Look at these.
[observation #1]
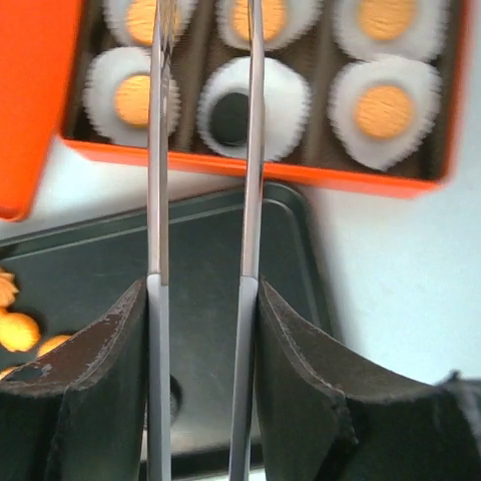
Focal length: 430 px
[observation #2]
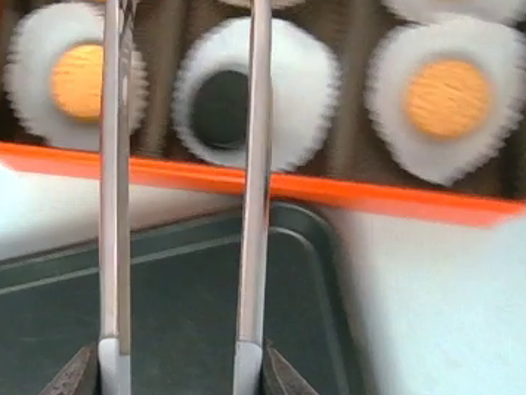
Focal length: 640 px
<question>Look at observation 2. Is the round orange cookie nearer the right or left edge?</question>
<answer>right</answer>
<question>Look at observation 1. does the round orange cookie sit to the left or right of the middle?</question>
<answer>right</answer>
